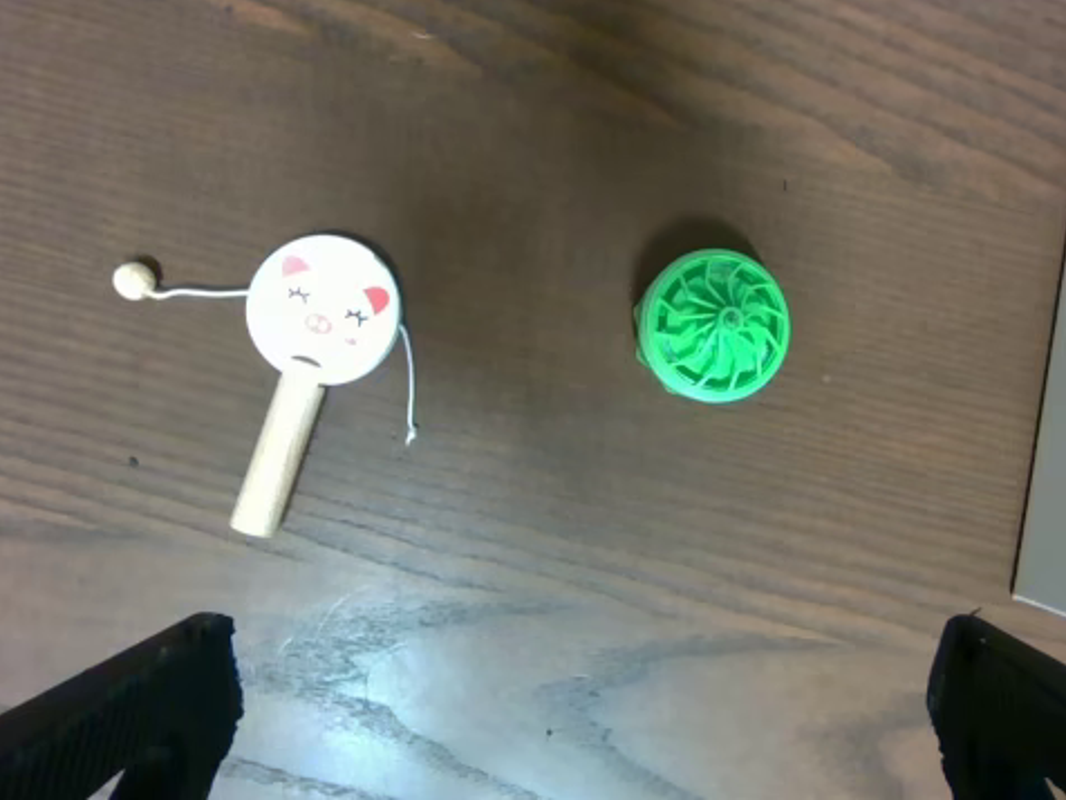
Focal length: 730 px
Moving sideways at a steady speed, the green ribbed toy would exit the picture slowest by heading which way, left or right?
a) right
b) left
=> b
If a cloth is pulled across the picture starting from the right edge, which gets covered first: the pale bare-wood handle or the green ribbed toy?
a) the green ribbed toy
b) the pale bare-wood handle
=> a
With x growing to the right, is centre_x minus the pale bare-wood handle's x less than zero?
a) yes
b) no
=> b
